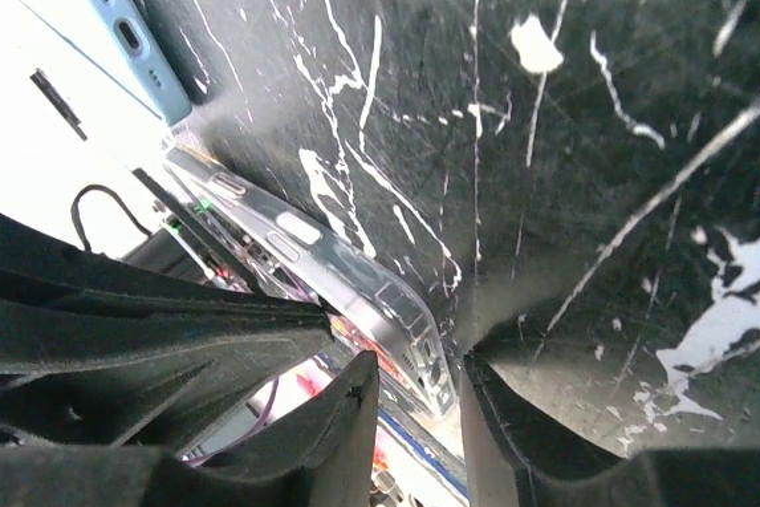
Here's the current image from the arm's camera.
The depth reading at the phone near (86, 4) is 5.6 inches.
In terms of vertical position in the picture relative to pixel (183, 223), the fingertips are further down.
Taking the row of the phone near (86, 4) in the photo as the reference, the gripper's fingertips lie below it.
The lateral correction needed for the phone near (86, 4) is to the left.
